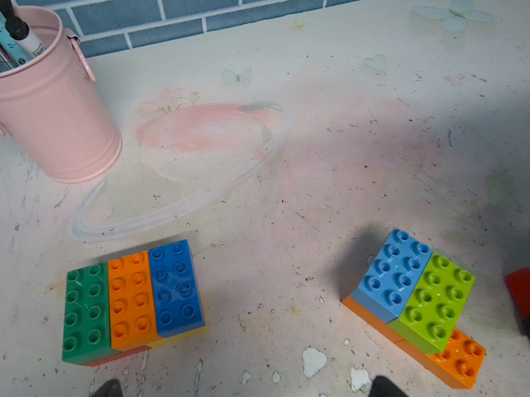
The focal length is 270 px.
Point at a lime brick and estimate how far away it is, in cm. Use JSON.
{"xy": [425, 324], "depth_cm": 18.4}
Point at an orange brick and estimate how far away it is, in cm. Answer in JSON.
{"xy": [131, 298], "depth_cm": 19.8}
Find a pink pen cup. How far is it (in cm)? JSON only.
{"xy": [39, 101], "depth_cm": 22.3}
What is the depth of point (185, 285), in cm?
19.9
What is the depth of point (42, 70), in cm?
21.2
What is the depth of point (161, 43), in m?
0.412
